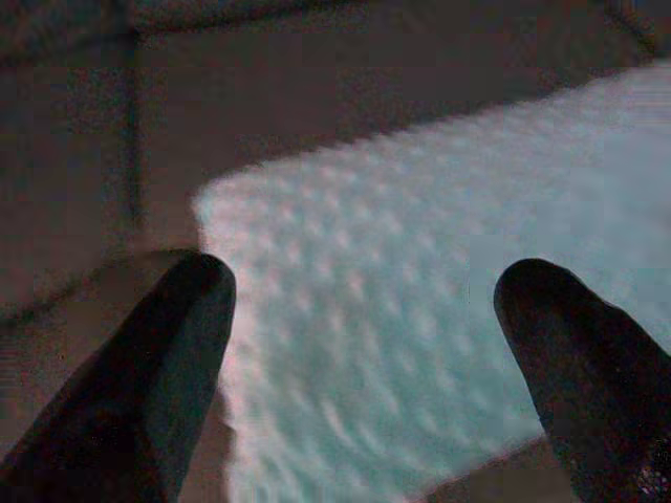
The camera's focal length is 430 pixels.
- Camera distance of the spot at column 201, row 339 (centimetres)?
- 7.9 cm
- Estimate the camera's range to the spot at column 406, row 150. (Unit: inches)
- 7.5 in
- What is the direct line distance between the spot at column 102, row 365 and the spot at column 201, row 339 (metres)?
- 0.019 m
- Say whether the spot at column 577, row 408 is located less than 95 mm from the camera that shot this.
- yep
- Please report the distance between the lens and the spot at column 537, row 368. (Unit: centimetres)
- 8.6 cm
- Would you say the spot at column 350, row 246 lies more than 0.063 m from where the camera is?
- yep
